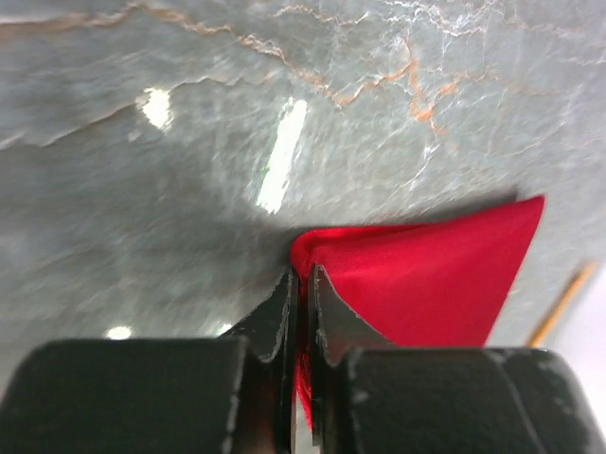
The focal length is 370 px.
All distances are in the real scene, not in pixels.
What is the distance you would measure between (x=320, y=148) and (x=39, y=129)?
8.4cm

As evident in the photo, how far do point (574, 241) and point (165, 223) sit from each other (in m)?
0.454

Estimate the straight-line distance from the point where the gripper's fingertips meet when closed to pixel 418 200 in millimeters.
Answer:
78

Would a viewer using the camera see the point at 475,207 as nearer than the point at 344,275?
No

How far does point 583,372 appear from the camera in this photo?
0.664 meters

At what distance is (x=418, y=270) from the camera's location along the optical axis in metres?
0.207

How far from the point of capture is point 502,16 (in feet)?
0.533

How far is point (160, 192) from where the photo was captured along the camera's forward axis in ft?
0.356

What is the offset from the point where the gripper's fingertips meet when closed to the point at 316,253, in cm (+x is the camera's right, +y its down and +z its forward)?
(0.5, -0.8, 1.0)

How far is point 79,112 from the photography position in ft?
0.287

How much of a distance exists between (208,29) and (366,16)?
5.6cm

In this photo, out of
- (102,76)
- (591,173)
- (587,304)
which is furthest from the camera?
(587,304)

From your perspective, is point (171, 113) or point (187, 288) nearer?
point (171, 113)

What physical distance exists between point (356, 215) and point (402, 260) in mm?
44

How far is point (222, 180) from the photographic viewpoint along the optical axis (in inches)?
4.68

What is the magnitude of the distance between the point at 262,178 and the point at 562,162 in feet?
0.873

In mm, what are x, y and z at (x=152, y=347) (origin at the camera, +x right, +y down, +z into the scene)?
(-14, 11, 34)

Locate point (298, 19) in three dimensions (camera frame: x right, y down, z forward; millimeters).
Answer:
(-3, -62, 109)

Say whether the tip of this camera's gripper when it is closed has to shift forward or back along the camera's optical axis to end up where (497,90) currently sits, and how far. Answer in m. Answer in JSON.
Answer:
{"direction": "forward", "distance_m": 0.037}

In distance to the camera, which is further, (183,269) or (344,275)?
(344,275)

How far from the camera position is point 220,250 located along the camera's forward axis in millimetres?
131

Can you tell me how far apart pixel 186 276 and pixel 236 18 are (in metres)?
0.082

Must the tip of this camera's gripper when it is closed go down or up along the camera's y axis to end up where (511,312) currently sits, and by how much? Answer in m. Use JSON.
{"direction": "down", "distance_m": 0.071}

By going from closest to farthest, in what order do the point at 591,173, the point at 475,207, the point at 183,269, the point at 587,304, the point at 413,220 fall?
1. the point at 183,269
2. the point at 413,220
3. the point at 475,207
4. the point at 591,173
5. the point at 587,304

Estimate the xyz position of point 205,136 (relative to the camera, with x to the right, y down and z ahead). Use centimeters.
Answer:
(-3.0, -2.7, 10.9)

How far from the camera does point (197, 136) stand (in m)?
0.107

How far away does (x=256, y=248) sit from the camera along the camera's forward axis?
0.140m
